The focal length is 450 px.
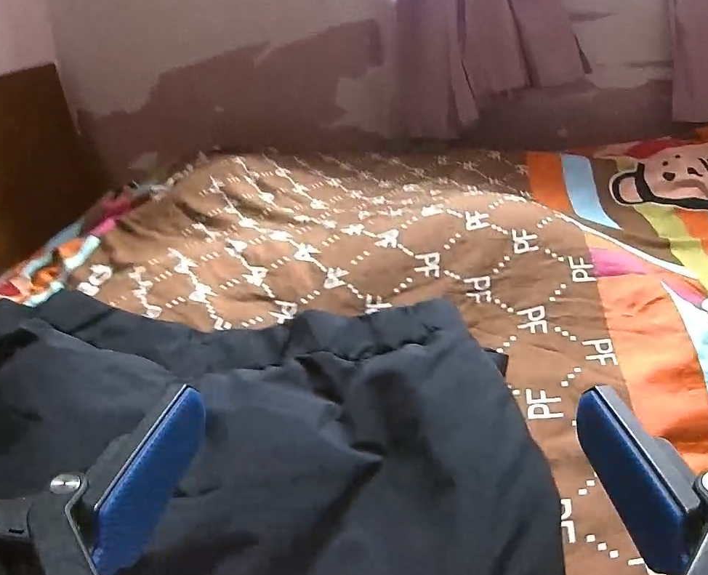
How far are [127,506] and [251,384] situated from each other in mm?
166

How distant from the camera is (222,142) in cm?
116.0

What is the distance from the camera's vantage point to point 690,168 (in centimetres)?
70.6

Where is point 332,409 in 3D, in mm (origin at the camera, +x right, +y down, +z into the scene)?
(-12, 67, 238)

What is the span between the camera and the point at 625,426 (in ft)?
0.273

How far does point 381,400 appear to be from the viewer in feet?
0.782

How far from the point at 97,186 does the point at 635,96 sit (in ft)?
5.169

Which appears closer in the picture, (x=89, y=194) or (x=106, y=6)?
(x=106, y=6)

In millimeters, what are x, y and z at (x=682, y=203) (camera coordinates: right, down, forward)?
(606, -148, 652)

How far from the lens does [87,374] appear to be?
0.752 feet

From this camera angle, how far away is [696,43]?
716 mm

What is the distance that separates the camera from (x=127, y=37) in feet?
3.362

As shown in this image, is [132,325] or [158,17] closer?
[132,325]

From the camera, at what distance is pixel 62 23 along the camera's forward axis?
1006 mm

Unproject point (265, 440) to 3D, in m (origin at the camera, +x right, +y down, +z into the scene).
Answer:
(-0.043, 0.074, 0.204)

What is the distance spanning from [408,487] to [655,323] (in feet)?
0.887

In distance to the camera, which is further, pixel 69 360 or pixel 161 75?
pixel 161 75

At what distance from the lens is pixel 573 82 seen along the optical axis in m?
0.893

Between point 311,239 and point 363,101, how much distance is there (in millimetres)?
609

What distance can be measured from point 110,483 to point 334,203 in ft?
2.402

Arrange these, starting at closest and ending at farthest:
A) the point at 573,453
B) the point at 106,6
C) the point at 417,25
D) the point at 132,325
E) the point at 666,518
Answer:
the point at 666,518, the point at 573,453, the point at 132,325, the point at 417,25, the point at 106,6

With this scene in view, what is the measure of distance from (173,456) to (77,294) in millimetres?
264

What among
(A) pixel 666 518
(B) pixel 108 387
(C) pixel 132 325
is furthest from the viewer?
(C) pixel 132 325
